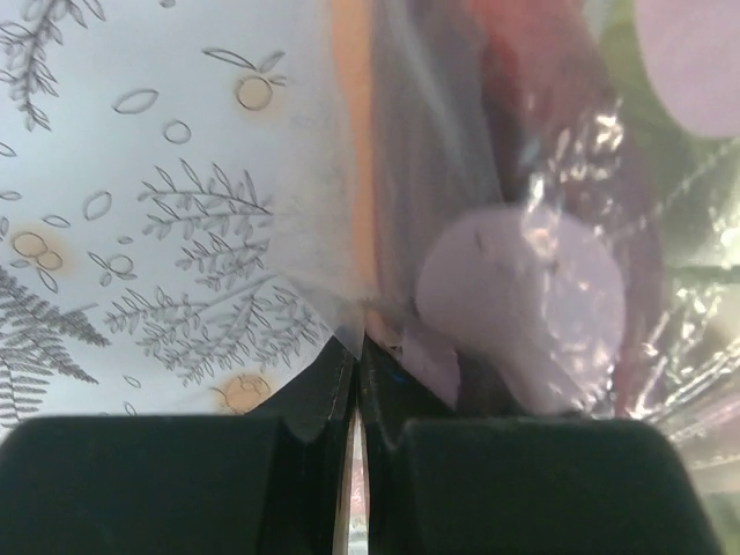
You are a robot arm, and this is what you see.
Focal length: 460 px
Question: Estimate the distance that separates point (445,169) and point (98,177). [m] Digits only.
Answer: 0.095

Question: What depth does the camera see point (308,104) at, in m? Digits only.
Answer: 0.116

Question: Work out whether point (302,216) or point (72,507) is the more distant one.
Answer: point (302,216)

